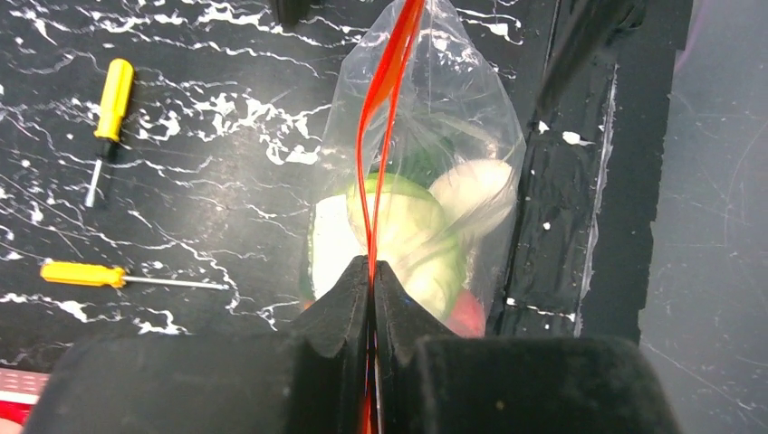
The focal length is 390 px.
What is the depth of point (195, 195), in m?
0.369
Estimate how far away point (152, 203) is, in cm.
36.8
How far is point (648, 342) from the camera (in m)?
0.336
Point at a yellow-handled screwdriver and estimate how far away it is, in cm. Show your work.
Pixel: (72, 273)
Opposite edges: (41, 270), (226, 288)
Span in pixels = sqrt((226 - 41)^2 + (288 - 270)^2) = 186 px
Real span ≈ 16.2 cm
Depth = focal length * real span / span in pixels = 390 * 16.2 / 186 = 34.0 cm
